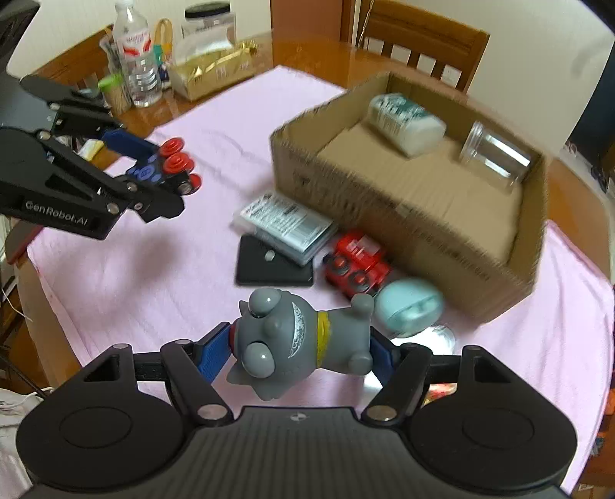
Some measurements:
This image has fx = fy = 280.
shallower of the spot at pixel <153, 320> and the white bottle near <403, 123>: The spot at pixel <153, 320>.
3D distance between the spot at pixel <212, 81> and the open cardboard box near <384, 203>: 38.4 cm.
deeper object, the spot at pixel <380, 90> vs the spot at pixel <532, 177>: The spot at pixel <380, 90>.
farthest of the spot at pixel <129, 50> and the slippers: No slippers in this image.
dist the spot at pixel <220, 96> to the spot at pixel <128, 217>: 26.0 cm.
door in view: No.
